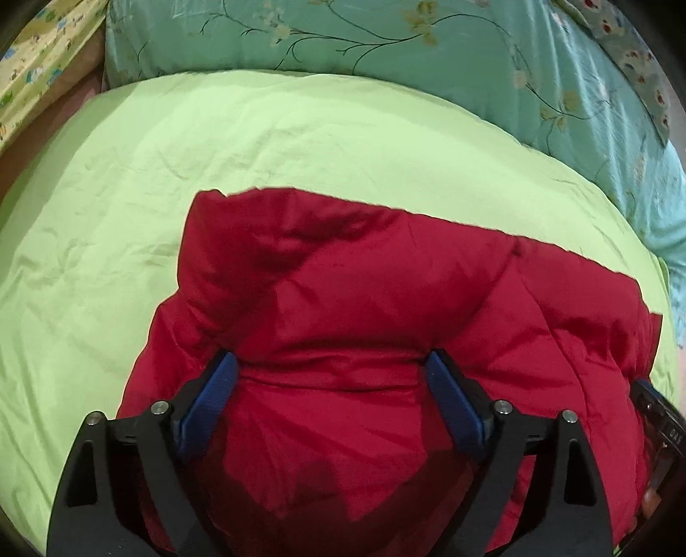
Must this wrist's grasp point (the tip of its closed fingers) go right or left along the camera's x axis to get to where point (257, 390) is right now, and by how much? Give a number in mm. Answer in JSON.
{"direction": "left", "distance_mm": 34}

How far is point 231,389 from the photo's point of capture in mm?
101

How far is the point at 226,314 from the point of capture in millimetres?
106

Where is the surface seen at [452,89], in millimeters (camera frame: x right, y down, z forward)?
(170, -266, 269)

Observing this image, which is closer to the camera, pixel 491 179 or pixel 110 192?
pixel 110 192

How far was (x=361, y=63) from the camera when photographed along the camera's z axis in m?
0.26

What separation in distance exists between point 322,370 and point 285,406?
0.02m

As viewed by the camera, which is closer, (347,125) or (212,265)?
(212,265)

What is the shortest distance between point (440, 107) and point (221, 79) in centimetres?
30.5

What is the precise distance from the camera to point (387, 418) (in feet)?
0.34

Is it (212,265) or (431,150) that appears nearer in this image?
(212,265)

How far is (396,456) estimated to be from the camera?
0.09 m

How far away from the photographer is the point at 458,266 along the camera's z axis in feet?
0.35

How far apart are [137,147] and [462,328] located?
1.116ft

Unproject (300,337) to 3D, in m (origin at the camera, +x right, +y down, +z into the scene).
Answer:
(-0.012, 0.023, 0.105)

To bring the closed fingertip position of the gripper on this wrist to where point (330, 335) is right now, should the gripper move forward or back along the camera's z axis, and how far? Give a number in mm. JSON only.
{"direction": "back", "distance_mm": 25}

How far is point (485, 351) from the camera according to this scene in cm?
10.9

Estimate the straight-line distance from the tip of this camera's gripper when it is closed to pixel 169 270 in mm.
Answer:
127

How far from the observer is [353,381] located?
0.11 metres

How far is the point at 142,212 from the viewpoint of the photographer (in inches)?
7.09

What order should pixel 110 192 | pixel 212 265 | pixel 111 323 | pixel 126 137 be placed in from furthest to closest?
pixel 126 137, pixel 110 192, pixel 111 323, pixel 212 265

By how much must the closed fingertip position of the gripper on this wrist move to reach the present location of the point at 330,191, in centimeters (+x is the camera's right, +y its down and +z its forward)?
(0.0, -10.9, 8.1)

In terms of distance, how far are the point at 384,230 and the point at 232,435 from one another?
0.11m

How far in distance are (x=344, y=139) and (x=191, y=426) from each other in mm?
256

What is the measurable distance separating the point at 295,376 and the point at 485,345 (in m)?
0.09

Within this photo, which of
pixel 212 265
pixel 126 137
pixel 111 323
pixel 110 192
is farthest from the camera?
pixel 126 137

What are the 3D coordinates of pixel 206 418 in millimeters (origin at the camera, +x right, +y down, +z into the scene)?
(-44, 49, 77)
